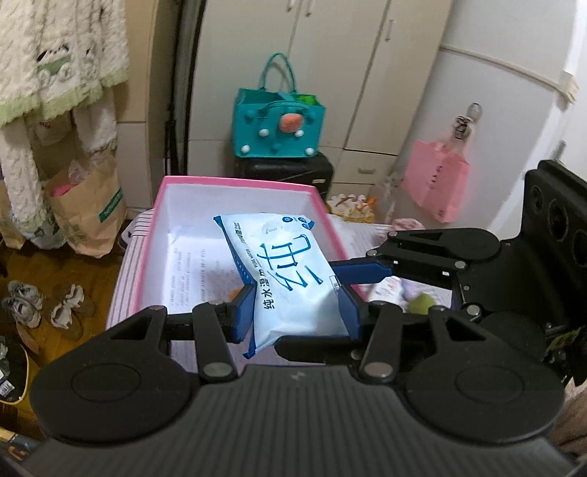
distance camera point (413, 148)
1096 mm

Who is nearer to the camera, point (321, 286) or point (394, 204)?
point (321, 286)

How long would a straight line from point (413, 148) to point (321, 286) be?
1132 mm

